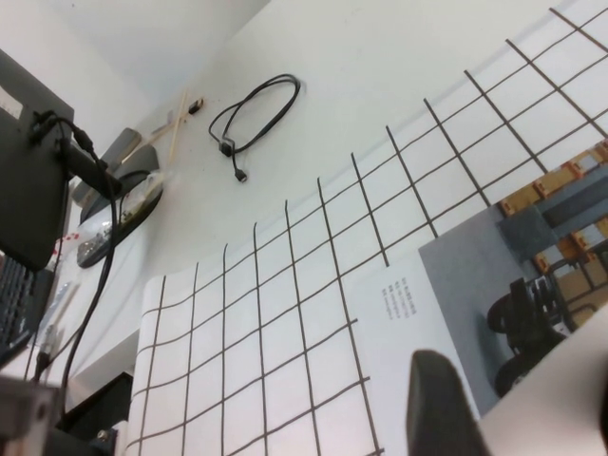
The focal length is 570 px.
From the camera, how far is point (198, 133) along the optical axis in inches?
32.10

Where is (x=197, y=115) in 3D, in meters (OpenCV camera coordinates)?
(-0.156, -0.186, 0.860)

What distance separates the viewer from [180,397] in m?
0.470

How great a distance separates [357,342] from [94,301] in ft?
1.232

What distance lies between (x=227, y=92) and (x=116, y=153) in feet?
0.855

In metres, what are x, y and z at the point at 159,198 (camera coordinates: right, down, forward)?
(-0.190, -0.056, 0.766)

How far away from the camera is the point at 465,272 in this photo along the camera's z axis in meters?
0.354

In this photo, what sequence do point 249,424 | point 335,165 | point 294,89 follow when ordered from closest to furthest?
point 249,424
point 335,165
point 294,89

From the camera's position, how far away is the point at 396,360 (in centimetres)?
35.0

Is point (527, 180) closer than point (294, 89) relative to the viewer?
Yes

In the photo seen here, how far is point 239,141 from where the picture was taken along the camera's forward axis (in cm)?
70.8

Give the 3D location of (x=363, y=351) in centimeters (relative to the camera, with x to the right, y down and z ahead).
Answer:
(4.0, 7.3, 37.4)

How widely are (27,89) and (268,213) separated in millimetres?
460

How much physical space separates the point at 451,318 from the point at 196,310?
0.272 m

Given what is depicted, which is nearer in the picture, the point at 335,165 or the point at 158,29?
the point at 335,165

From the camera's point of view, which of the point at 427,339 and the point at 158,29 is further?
the point at 158,29

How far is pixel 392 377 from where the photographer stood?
34.6 centimetres

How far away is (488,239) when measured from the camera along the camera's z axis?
0.358m

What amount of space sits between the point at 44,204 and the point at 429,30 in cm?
47.0

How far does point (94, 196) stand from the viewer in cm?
88.1

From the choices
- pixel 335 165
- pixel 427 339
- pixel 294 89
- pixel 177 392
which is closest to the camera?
pixel 427 339

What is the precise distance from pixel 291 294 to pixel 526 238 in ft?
0.622

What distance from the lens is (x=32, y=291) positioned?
0.807m
